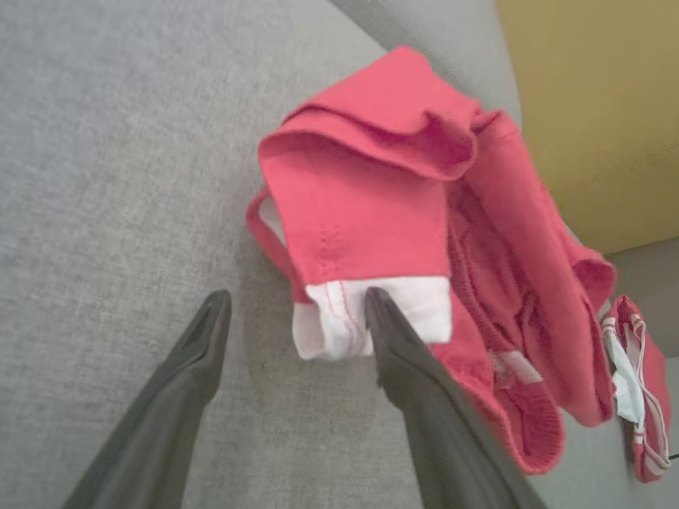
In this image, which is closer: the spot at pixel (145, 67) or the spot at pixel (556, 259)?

the spot at pixel (145, 67)

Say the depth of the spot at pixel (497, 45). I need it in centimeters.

roughly 72.5 cm

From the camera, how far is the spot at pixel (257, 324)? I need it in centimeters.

roughly 12.6 cm

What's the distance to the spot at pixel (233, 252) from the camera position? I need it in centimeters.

roughly 12.8 cm

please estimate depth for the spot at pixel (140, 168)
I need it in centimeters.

roughly 11.5 cm

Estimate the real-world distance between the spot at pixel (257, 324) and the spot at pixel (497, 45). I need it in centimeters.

roughly 81.6 cm

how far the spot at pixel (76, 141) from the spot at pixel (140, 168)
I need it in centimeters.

roughly 2.1 cm

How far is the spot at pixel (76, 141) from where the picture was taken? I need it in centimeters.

roughly 10.3 cm

